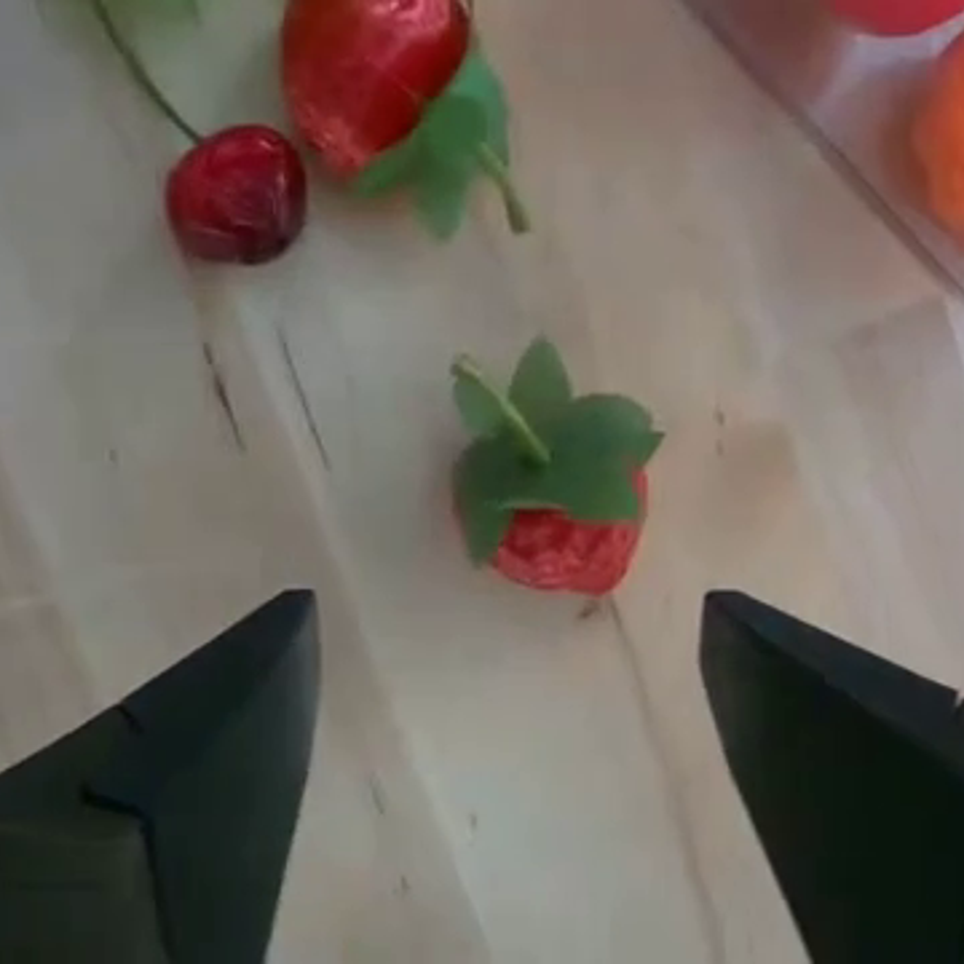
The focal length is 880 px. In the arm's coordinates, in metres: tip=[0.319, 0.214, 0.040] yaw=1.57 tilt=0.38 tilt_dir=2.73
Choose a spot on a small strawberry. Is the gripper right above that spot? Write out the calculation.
Small strawberry: pixel (555, 510)
Going straight down, the gripper lands at: (471, 578)
Error right in the picture ≈ 0.008 m
Error up in the picture ≈ 0.014 m
Picture right, in the arm's axes = (cos(yaw), sin(yaw)) = (cos(1.57), sin(1.57)) = (0.001, 1.000)
Picture up, in the arm's axes = (-sin(yaw), cos(yaw)) = (-1.000, 0.001)
Move = error right × picture right + error up × picture up = 0.008 × (0.001, 1.000) + 0.014 × (-1.000, 0.001) = (-0.014, 0.008) m
New position = tip + move = (0.319, 0.214) + (-0.014, 0.008) = (0.305, 0.222) m
Length of the move = √((-0.014)² + 0.008²) = 0.016 m
Lined up (within 0.02 m)? 0.016 < 0.02, so yes
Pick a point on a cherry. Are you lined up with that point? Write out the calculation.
Cherry: pixel (236, 196)
Going straight down, the gripper lands at: (471, 578)
Error right in the picture ≈ -0.039 m
Error up in the picture ≈ 0.061 m
Picture right, in the arm's axes = (cos(yaw), sin(yaw)) = (cos(1.57), sin(1.57)) = (0.001, 1.000)
Picture up, in the arm's axes = (-sin(yaw), cos(yaw)) = (-1.000, 0.001)
Move = error right × picture right + error up × picture up = -0.039 × (0.001, 1.000) + 0.061 × (-1.000, 0.001) = (-0.061, -0.039) m
New position = tip + move = (0.319, 0.214) + (-0.061, -0.039) = (0.258, 0.175) m
Length of the move = √((-0.061)² + (-0.039)²) = 0.072 m
Lined up (within 0.02 m)? 0.072 ≥ 0.02, so no
